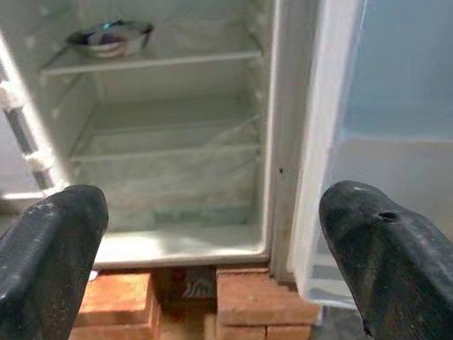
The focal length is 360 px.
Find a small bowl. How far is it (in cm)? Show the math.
Pixel: (119, 38)
Edge pixels: (68, 44), (149, 35)
Size in the image = sqrt((149 - 68)^2 + (44 - 35)^2) = 81 px
Real size: about 14.6 cm
Depth = focal length * real size / size in the image = 360 * 14.6 / 81 = 64.9 cm
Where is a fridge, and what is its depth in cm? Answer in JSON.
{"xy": [274, 75], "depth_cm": 51.8}
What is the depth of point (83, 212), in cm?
8.3
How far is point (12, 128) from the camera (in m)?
0.579
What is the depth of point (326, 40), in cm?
40.2
